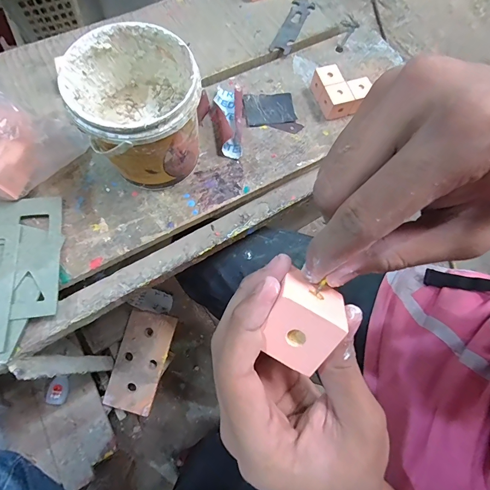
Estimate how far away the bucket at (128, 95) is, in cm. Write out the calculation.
Edge pixels: (137, 21), (137, 185)
Physical span ≈ 17.9 cm
Span in pixels = 185 − 21 = 164 px
Focal length ≈ 320 px
Depth = focal length × physical span ÷ span in pixels = 320 × 17.9 ÷ 164 = 34.9 cm
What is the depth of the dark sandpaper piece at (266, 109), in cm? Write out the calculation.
Edge pixels: (243, 111), (293, 105)
Physical span ≈ 6.8 cm
Span in pixels = √((293 − 243)² + (111 − 105)²) = 50 px
Depth = focal length × physical span ÷ span in pixels = 320 × 6.8 ÷ 50 = 43.5 cm
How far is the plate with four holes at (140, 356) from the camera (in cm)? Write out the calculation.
Edge pixels: (156, 313), (125, 411)
Physical span ≈ 19.4 cm
Span in pixels = √((156 − 125)² + (411 − 313)²) = 103 px
Depth = focal length × physical span ÷ span in pixels = 320 × 19.4 ÷ 103 = 60.3 cm
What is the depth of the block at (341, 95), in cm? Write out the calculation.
Edge pixels: (310, 85), (372, 85)
Physical span ≈ 8.3 cm
Span in pixels = 372 − 310 = 62 px
Depth = focal length × physical span ÷ span in pixels = 320 × 8.3 ÷ 62 = 42.8 cm
